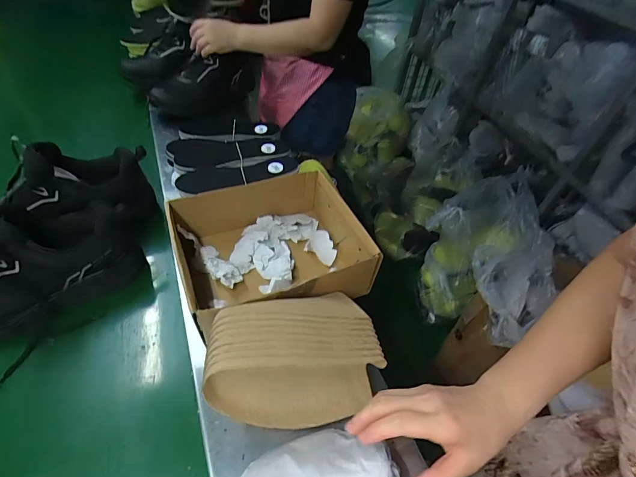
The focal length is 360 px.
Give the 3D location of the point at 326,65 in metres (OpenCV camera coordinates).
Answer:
(0.021, -0.457, 0.948)

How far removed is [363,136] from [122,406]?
4.906 ft

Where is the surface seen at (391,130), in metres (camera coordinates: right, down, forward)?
(0.349, -0.516, 1.720)

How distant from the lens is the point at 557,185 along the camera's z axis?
119.2 centimetres

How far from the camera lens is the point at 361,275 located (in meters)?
0.521

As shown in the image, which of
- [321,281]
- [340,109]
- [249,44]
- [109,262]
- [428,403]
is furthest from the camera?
[340,109]

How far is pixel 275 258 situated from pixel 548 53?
1.193m

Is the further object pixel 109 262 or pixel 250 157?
pixel 250 157

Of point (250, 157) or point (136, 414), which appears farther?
point (250, 157)

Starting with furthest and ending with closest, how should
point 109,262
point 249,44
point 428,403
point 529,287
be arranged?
point 529,287 > point 249,44 > point 109,262 > point 428,403

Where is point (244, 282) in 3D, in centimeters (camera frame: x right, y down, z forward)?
(-11.6, 6.9, 56.5)

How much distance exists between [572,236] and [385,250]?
0.634 meters

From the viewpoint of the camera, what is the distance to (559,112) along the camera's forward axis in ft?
3.614

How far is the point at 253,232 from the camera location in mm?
622

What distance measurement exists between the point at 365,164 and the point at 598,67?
902 millimetres

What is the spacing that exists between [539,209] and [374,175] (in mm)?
702

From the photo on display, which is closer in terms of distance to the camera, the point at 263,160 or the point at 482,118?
the point at 263,160

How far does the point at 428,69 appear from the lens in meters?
1.751

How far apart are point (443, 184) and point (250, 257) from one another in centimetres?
111.7

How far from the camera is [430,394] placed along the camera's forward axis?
33.7 cm

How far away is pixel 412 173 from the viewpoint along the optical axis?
5.213 ft

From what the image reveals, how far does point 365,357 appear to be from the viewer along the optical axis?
397mm

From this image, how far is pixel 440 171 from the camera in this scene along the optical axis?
1492mm
